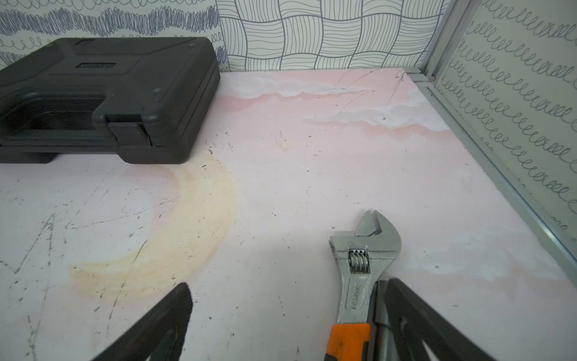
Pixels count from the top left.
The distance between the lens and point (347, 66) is 40.7 cm.
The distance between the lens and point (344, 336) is 12.8 cm.
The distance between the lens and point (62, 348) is 13.5 cm.
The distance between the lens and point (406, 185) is 21.5 cm.
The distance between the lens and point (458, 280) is 15.7 cm.
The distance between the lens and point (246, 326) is 14.2 cm.
